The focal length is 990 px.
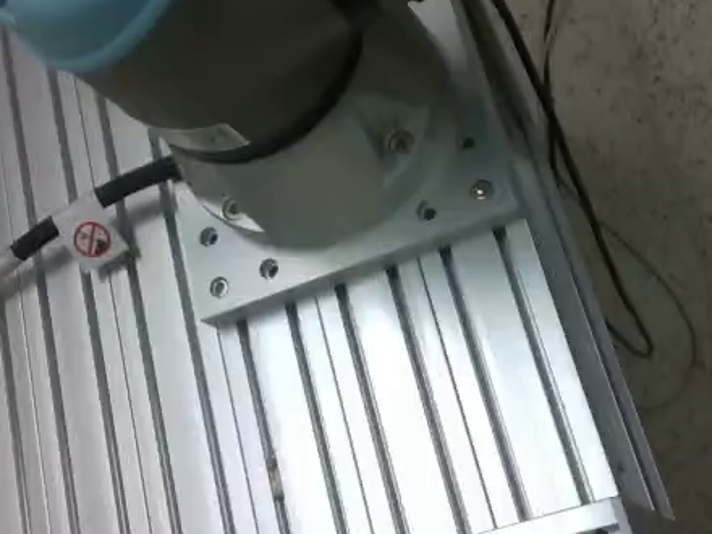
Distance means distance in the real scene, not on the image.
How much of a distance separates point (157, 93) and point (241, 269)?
0.192 meters

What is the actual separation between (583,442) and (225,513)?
7.44 inches

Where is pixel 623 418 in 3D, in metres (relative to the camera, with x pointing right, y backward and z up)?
(0.287, -1.062, -0.162)

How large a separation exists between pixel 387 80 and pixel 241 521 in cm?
23.6

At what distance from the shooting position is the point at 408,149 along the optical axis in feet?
1.587

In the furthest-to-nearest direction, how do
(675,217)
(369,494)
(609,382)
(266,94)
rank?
1. (675,217)
2. (609,382)
3. (369,494)
4. (266,94)

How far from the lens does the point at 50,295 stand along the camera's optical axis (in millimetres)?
589

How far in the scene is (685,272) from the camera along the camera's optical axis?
122.0 cm

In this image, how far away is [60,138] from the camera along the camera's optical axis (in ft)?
2.065

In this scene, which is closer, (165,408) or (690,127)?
(165,408)

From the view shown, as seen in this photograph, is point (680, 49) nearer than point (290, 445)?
No

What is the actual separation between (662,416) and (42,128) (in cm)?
83.0

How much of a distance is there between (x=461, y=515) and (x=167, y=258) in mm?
220

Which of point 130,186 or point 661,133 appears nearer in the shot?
point 130,186

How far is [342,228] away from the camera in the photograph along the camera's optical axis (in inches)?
19.58

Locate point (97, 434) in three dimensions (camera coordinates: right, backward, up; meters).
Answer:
(-0.144, -0.555, -0.093)

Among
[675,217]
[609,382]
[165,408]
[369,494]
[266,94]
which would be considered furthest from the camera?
[675,217]

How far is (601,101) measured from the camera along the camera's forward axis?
1316 millimetres

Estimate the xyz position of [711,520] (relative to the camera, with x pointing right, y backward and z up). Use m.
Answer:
(0.405, -1.137, -0.289)

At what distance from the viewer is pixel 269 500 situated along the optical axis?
0.508 metres

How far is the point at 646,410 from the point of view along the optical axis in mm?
1191

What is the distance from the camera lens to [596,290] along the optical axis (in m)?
1.253

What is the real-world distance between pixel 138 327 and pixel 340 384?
129 mm
